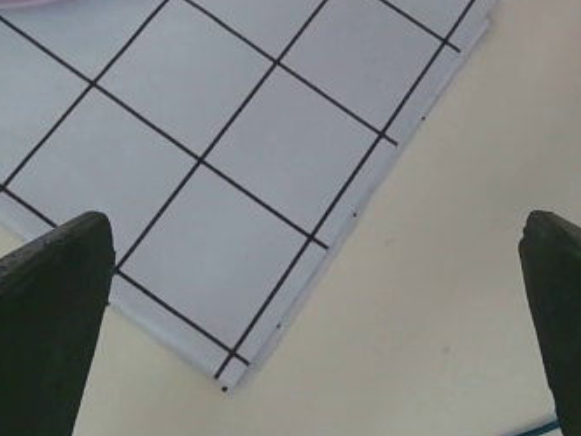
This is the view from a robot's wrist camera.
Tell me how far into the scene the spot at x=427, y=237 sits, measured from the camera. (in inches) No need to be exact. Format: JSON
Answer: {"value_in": 17}
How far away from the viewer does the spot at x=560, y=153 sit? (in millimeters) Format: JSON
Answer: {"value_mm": 450}
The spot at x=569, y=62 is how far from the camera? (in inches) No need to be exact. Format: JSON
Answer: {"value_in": 18}
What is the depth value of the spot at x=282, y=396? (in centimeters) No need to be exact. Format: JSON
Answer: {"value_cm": 40}
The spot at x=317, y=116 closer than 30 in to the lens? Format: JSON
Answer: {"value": true}
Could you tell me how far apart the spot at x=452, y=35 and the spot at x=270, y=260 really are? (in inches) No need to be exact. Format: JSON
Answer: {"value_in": 8}
